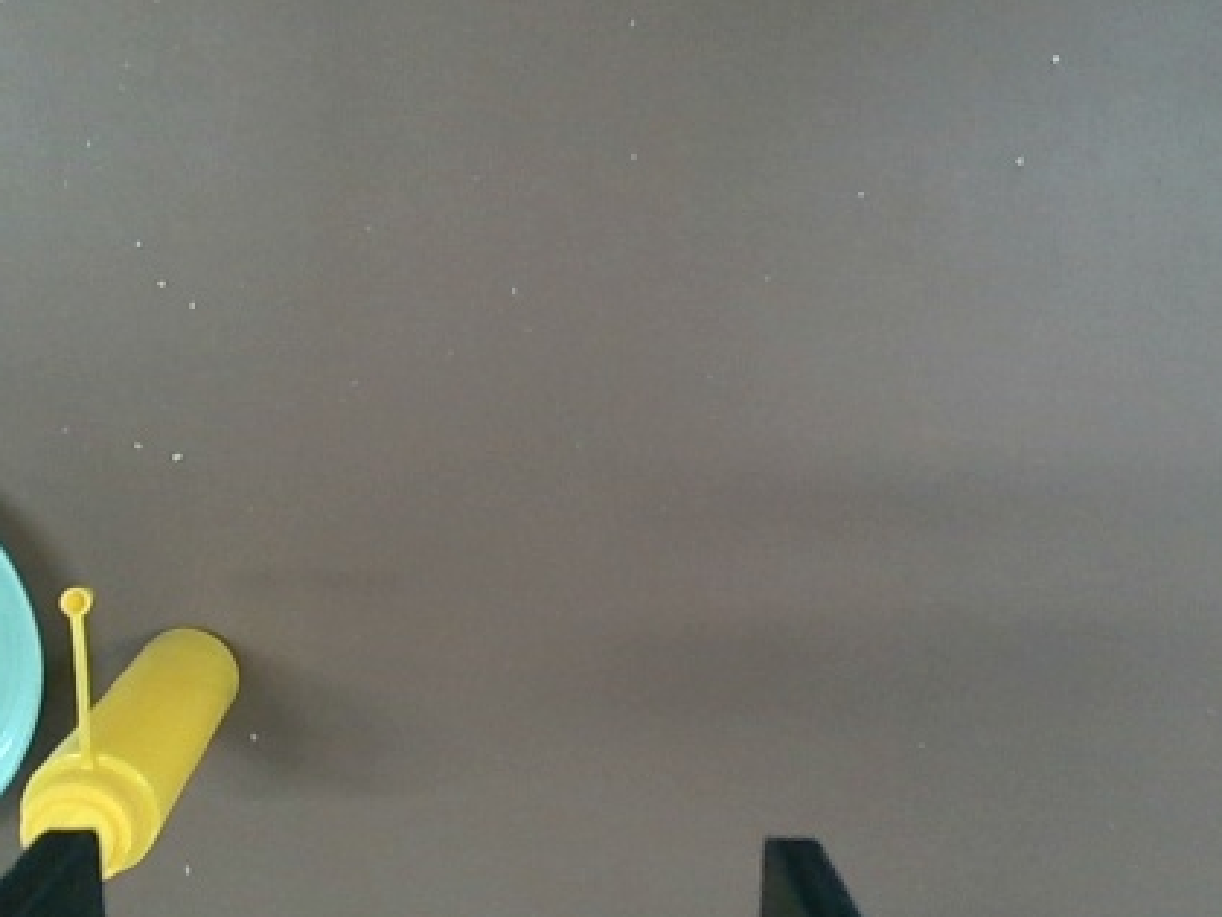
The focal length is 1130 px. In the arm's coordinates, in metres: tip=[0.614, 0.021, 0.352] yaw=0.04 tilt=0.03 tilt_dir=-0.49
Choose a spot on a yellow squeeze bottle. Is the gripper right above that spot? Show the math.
Yellow squeeze bottle: pixel (112, 781)
Spot straight below the gripper: (464, 483)
Offset right in the picture ~ -0.118 m
Offset up in the picture ~ -0.076 m
Picture right, in the arm's axes = (cos(yaw), sin(yaw)) = (cos(0.04), sin(0.04)) = (0.999, 0.040)
Picture up, in the arm's axes = (-sin(yaw), cos(yaw)) = (-0.040, 0.999)
Move = offset right * picture right + offset up * picture up = -0.118 * (0.999, 0.040) + (-0.076) * (-0.040, 0.999) = (-0.115, -0.081) m
Target = tip + move = (0.614, 0.021) + (-0.115, -0.081) = (0.499, -0.060) m
Length of the move = sqrt((-0.115)**2 + (-0.081)**2) = 0.141 m
Lined up (within 0.02 m)? 0.141 >= 0.02, so no
